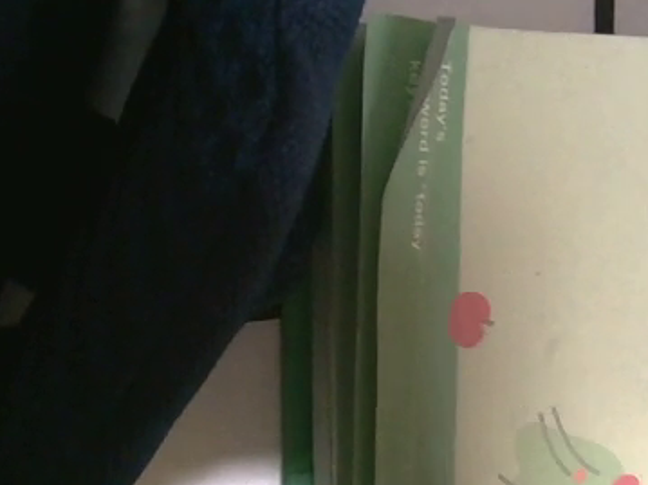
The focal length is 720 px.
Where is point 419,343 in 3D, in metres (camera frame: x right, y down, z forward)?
(0.012, 0.013, 0.090)

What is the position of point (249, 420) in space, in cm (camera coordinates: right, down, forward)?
(-1.1, 2.7, 10.7)

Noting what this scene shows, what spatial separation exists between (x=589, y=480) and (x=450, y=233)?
0.154 feet

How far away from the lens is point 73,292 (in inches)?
2.55

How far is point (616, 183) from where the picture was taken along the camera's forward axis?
4.03 inches

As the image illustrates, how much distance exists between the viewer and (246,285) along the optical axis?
6.8 centimetres

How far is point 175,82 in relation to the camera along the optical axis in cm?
6.8

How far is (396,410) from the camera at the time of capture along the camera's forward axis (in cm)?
9.0

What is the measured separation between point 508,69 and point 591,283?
0.033 metres

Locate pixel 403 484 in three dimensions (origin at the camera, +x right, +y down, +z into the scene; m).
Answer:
(0.010, 0.032, 0.091)

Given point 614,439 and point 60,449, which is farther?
point 614,439

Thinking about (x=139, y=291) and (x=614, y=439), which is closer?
(x=139, y=291)

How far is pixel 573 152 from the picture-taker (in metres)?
0.100

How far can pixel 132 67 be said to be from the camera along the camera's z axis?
0.310ft

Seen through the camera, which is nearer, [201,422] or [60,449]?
[60,449]

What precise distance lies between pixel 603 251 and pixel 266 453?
0.193 ft

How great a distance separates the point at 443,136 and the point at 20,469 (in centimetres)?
5.9

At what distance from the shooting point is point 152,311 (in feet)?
0.214

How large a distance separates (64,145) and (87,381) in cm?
3.4

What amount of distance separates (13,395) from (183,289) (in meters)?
0.018

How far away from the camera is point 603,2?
115 mm
